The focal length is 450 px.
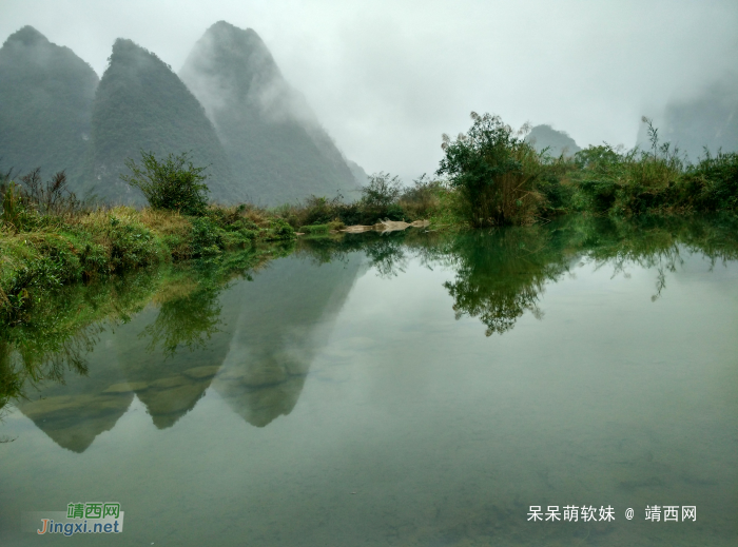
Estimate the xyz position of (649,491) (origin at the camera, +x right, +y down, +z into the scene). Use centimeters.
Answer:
(98, 76, 159)

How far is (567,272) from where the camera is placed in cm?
622

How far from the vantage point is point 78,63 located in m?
77.3

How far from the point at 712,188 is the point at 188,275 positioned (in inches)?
696

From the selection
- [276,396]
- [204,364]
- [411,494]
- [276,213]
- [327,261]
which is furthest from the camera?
[276,213]

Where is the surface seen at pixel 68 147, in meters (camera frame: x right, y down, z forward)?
(-41.27, -17.35, 62.38)

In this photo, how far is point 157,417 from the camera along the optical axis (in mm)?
2602

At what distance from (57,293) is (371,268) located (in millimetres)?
5461

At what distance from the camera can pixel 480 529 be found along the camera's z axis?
1472 mm

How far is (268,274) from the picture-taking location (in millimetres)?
9273

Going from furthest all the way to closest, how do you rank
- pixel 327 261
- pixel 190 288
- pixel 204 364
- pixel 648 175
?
1. pixel 648 175
2. pixel 327 261
3. pixel 190 288
4. pixel 204 364

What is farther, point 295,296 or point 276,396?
point 295,296

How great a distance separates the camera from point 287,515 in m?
1.62

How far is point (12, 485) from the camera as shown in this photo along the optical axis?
2.01m

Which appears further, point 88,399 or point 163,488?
point 88,399

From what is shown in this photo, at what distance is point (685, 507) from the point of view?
1.52 metres

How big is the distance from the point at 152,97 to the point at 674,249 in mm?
75058

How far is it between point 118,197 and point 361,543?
2286 inches

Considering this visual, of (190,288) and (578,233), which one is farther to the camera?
(578,233)

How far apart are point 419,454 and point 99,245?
1037 cm

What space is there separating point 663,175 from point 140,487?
1993 centimetres

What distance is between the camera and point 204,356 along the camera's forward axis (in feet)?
12.1

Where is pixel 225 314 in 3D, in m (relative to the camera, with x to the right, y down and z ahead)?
(-1.68, 0.48, 5.32)
